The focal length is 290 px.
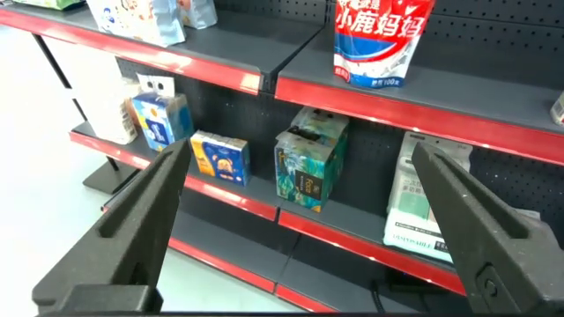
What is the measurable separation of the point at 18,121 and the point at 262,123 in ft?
6.146

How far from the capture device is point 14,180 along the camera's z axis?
59.33 inches

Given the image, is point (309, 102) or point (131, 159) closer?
point (309, 102)

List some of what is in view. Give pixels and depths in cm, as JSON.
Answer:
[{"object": "green box", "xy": [307, 158], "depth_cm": 65.8}, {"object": "blue box", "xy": [159, 119], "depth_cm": 83.1}, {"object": "white pack", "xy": [419, 202], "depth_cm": 69.7}]

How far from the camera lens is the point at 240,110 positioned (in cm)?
99.0

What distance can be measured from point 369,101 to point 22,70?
9.086ft

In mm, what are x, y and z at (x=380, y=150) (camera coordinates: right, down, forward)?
(296, -39, 865)

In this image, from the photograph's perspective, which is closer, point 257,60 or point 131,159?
point 257,60

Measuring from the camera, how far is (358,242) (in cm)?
70.7

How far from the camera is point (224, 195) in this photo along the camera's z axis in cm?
83.1

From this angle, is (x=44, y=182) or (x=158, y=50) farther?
(x=44, y=182)

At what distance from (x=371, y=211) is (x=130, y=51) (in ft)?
2.277

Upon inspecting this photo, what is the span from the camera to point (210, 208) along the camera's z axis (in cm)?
120.5

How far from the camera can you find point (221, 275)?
1.100 meters

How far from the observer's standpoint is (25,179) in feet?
4.963

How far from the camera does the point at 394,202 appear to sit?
709 millimetres

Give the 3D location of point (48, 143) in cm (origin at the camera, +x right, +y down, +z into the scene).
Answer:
(-140.1, -12.1, 172.5)

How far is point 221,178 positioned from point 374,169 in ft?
1.524
